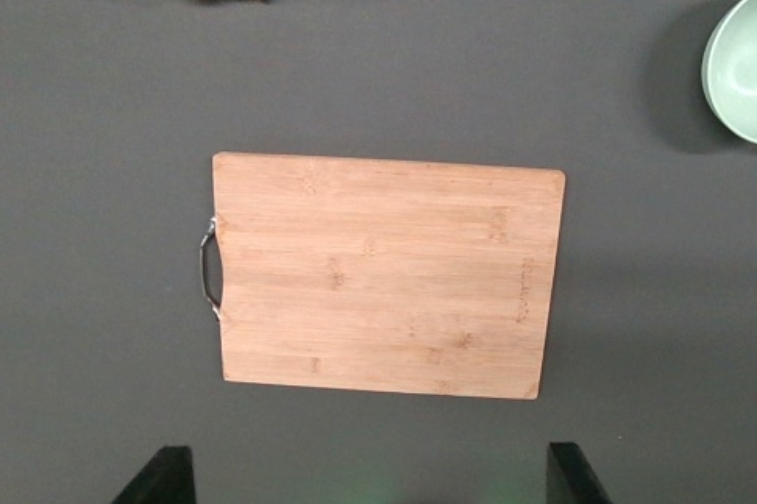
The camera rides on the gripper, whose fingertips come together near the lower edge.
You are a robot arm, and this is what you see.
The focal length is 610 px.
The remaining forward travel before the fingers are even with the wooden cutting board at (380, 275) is 0.43 m.
